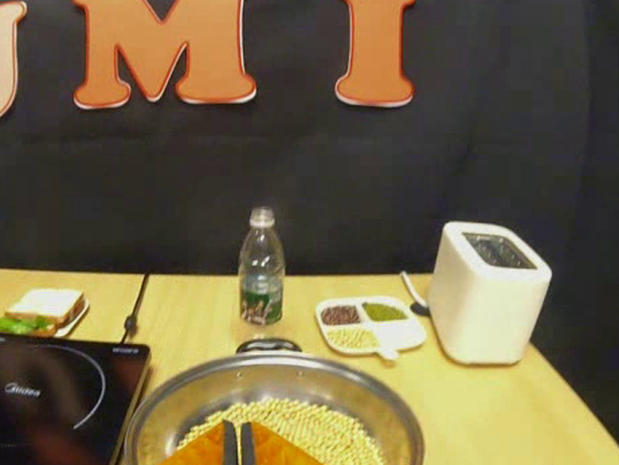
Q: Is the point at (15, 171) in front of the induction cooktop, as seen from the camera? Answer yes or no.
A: No
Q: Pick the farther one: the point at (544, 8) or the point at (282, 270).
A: The point at (544, 8)
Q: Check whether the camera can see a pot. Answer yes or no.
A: Yes
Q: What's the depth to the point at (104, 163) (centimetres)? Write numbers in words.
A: Seventy-eight centimetres
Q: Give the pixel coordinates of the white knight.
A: Not in the image
